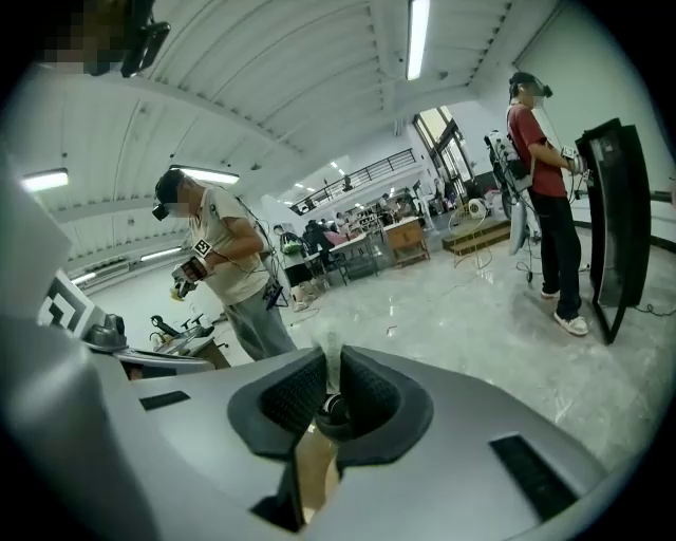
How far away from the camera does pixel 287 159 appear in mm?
2574

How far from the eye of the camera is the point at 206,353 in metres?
0.535

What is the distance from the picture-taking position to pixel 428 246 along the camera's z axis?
8.691ft

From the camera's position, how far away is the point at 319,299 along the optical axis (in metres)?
2.742

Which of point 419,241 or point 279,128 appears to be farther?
point 419,241

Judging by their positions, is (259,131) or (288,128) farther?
(288,128)

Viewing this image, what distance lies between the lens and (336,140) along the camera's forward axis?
2.516m

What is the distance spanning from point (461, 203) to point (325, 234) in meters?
3.425

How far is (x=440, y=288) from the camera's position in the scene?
147.3 cm

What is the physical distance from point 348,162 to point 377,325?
5.380 metres

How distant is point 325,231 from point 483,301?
2853mm

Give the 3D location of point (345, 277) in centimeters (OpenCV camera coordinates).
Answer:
(19.9, 14.7, 314.0)

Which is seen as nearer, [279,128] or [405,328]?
[405,328]

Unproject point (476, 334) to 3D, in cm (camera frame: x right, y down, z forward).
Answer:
(90.9, 41.6, 79.5)

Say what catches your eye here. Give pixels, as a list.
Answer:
- tea bag (332, 346)

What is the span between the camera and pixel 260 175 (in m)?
2.724

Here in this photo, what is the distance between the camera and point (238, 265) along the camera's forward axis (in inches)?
30.61

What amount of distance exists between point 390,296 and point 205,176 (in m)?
2.825
